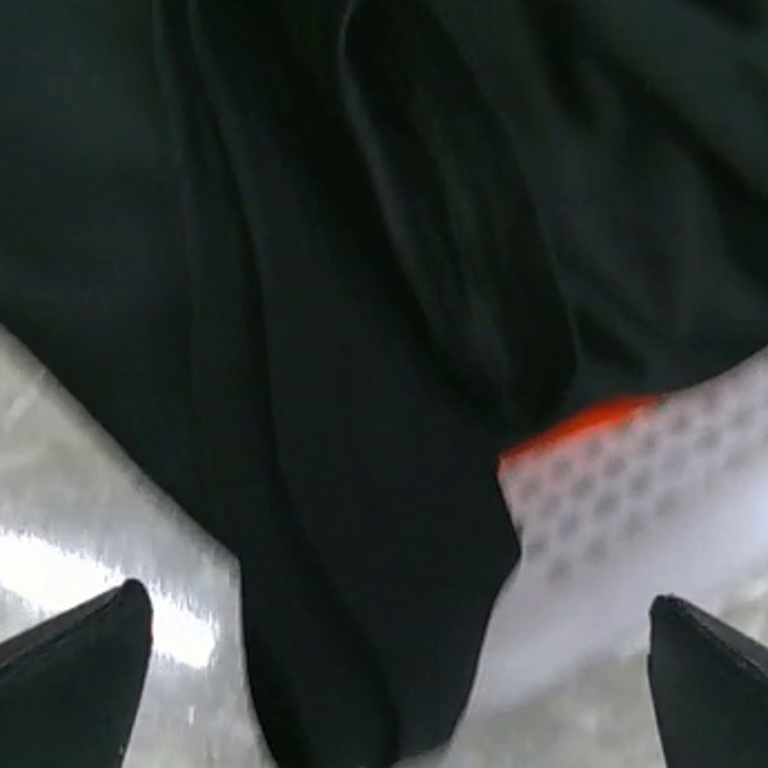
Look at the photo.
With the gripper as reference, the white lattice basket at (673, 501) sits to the right.
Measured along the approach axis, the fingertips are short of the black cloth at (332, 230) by 3 inches.
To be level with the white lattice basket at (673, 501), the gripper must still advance 2 inches.
